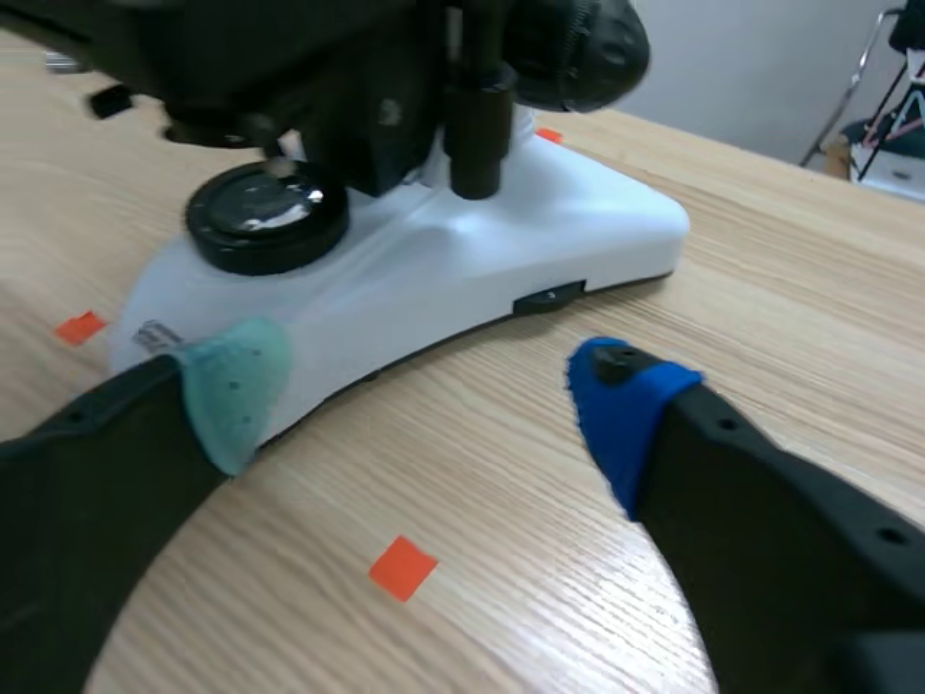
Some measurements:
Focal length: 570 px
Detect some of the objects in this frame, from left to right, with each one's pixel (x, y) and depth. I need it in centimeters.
1. orange tape square: [74, 331], 29.4 cm
2. orange tape square: [401, 570], 21.7 cm
3. white microscope: [403, 200], 25.3 cm

